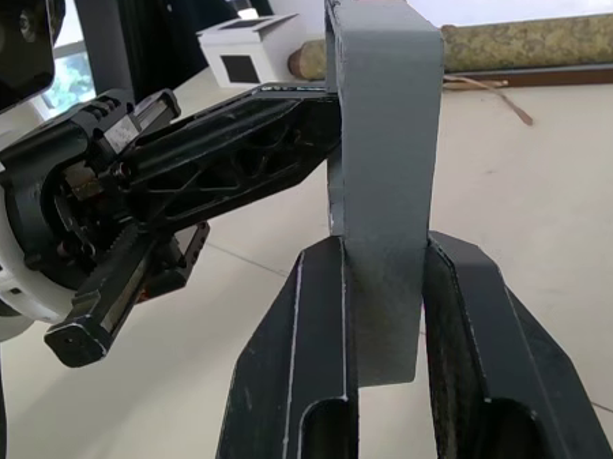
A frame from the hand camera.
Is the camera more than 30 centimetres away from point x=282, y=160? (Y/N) N
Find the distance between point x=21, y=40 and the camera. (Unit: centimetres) 15.0
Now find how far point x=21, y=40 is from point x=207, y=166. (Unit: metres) 0.063
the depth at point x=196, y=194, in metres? 0.149
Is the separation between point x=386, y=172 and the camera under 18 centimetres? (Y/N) Y
